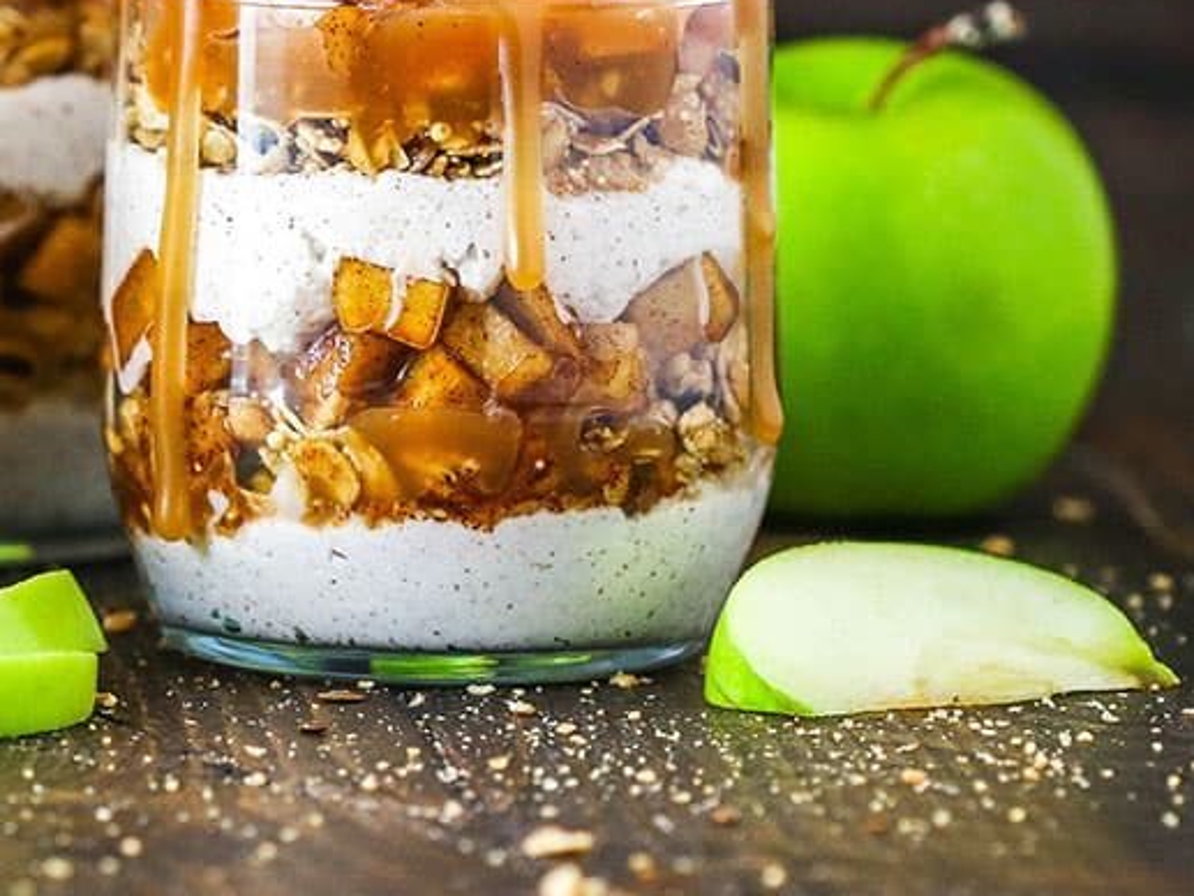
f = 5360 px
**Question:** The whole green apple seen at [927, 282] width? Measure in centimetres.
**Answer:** 6.7 centimetres.

